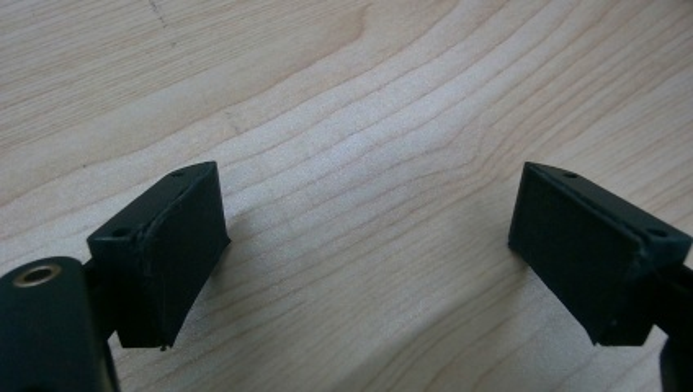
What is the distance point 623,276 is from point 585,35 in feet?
0.408

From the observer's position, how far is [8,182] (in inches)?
4.40

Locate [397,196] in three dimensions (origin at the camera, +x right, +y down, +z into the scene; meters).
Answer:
(0.017, 0.000, 0.117)

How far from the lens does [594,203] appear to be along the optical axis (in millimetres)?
72

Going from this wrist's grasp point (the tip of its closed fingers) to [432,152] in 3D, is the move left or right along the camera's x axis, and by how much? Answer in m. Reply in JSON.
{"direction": "right", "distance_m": 0.025}

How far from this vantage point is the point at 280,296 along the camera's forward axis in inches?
4.12

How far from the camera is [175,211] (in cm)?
7.2

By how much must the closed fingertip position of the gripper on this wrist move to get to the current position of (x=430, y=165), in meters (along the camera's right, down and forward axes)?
(0.024, -0.006, 0.014)

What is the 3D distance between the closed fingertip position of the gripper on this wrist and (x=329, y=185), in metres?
0.014

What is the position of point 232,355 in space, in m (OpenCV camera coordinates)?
(-0.032, 0.044, 0.099)

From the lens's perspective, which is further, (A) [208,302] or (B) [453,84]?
(B) [453,84]

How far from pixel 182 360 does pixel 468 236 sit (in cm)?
9.2

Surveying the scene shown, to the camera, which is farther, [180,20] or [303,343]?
[180,20]

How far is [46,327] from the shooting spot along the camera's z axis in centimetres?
4.9

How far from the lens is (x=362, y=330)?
102 millimetres

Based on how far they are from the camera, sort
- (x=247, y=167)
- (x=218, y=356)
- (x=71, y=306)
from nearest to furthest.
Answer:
1. (x=71, y=306)
2. (x=218, y=356)
3. (x=247, y=167)

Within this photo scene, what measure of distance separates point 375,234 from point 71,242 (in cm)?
9.4

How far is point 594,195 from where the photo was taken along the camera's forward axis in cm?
7.5

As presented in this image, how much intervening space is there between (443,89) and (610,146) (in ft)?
0.205

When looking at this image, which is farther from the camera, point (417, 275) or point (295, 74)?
point (295, 74)

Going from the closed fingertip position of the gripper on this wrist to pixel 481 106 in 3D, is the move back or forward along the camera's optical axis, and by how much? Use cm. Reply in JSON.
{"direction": "forward", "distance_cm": 2.3}

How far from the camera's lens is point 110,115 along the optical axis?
122mm

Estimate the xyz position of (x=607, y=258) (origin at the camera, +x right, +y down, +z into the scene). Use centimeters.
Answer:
(5.0, 1.2, 6.8)

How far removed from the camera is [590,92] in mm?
135

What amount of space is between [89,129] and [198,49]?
0.156 ft

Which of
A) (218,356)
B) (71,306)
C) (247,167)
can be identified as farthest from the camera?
(247,167)
